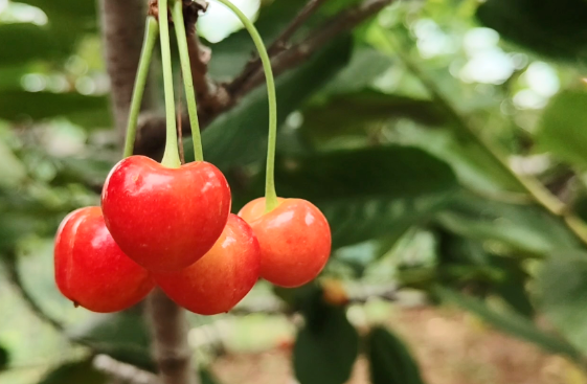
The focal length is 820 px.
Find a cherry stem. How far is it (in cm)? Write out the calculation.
Location: (140, 83)
Endpoints: (126, 156), (153, 17)
Apparent span = sqrt((153 - 126)**2 + (156 - 17)**2) = 142 px
Physical span ~ 2.8 cm
Distance from the camera = focal length * physical span / apparent span = 820 * 2.8 / 142 = 16.2 cm
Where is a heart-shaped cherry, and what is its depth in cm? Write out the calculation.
Location: (165, 210)
Endpoints: (102, 205), (227, 217)
Apparent span = sqrt((227 - 102)**2 + (217 - 205)**2) = 126 px
Physical span ~ 2.2 cm
Distance from the camera = focal length * physical span / apparent span = 820 * 2.2 / 126 = 14.3 cm
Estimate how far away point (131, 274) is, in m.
0.165
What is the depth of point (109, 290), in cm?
16.4
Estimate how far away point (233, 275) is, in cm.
16.0
